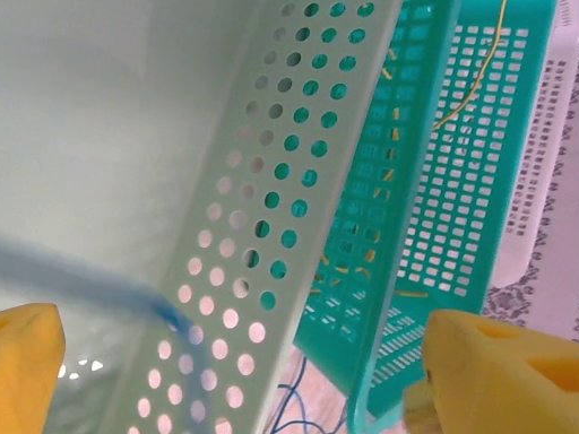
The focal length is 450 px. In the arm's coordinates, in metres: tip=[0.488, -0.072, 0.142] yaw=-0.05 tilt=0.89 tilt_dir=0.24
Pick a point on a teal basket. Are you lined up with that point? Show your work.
Teal basket: pixel (440, 184)
Where the gripper would land, going straight down: (2, 208)
Error right in the image: about 0.370 m
Error up in the image: about -0.058 m (measured parallel to the ground, though from here the point appears above the landing spot)
Image right, in the arm's axes = (cos(yaw), sin(yaw)) = (cos(-0.05), sin(-0.05)) = (0.999, -0.050)
Image up, in the arm's axes = (-sin(yaw), cos(yaw)) = (0.050, 0.999)
Move = error right * image right + error up * image up = 0.370 * (0.999, -0.050) + (-0.058) * (0.050, 0.999) = (0.367, -0.076) m
New position = tip + move = (0.488, -0.072) + (0.367, -0.076) = (0.855, -0.148) m
Distance to move = sqrt(0.367^2 + (-0.076)^2) = 0.375 m
Lined up (within 0.02 m)? 0.375 >= 0.02, so no
